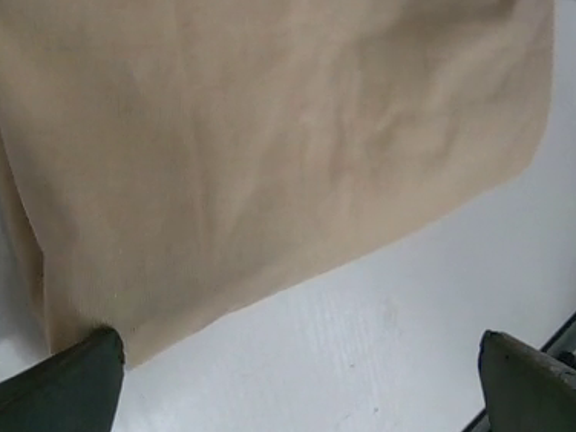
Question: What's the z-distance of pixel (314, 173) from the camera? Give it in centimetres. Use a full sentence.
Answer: In this image, the depth of pixel (314, 173) is roughly 20.7 centimetres.

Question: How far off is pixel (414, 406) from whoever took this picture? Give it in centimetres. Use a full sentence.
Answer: The z-distance from the camera to pixel (414, 406) is 29.7 centimetres.

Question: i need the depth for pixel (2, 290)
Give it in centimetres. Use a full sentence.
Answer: Pixel (2, 290) has a depth from the camera of 14.8 centimetres.

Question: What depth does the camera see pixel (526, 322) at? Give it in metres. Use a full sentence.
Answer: The z-distance from the camera to pixel (526, 322) is 0.374 metres.

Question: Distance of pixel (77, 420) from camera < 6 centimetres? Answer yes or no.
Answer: no

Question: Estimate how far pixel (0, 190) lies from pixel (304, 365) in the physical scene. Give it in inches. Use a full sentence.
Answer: The Euclidean distance from pixel (304, 365) to pixel (0, 190) measures 5.1 inches.

